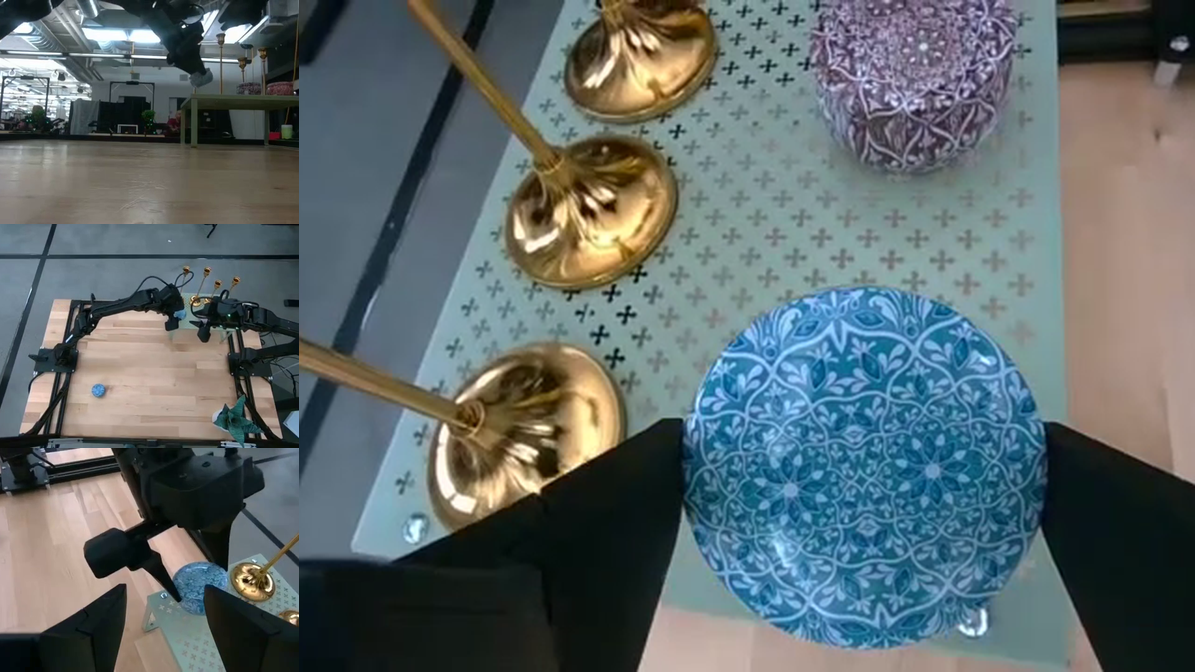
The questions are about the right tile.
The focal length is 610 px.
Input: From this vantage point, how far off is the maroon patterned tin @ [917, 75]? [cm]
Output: 16.9 cm
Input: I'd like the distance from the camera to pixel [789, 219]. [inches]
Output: 8.2 in
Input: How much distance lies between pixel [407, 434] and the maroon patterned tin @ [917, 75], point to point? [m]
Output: 0.202 m
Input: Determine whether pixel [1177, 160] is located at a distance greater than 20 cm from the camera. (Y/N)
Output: Y
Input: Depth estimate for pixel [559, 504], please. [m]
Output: 0.073 m
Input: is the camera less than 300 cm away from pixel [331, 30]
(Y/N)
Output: Y
